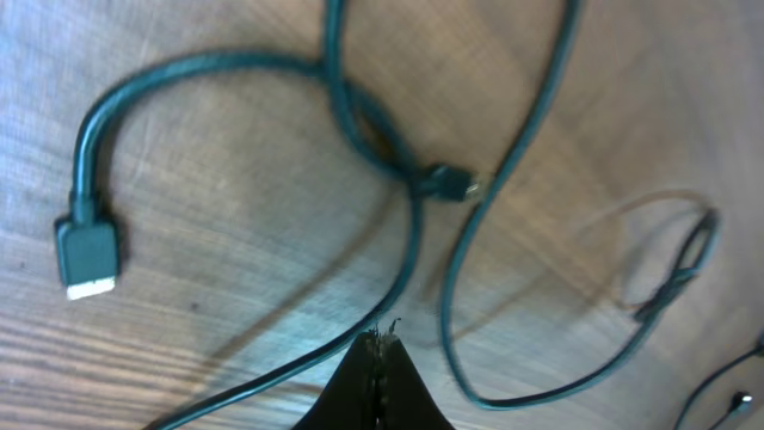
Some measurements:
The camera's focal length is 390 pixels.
Moving the flat plug at (x=87, y=253) away from the photo's centre by pushing: which side is the pusher on, right or left?
right
Suppose the flat plug at (x=87, y=253) leans over sideways onto the crossing at (x=412, y=176). Which side of the flat plug at (x=87, y=253) should be propped, right or left, camera's view?
right
Rotating the picture 90 degrees counterclockwise, which would sit farther right, the flat plug at (x=87, y=253) or the crossing at (x=412, y=176)?
the flat plug
